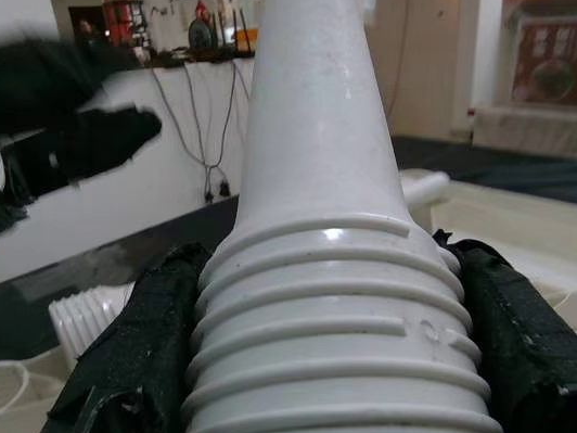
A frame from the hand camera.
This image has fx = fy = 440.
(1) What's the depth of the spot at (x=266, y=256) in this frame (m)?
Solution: ~0.067 m
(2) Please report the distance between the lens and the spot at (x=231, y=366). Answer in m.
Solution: ~0.063 m
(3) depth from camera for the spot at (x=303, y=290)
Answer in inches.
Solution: ~2.5 in
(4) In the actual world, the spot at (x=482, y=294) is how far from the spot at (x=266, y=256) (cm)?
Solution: ~3.9 cm
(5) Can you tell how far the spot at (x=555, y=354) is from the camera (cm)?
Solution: ~6.1 cm
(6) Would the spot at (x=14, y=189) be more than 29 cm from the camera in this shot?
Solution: No
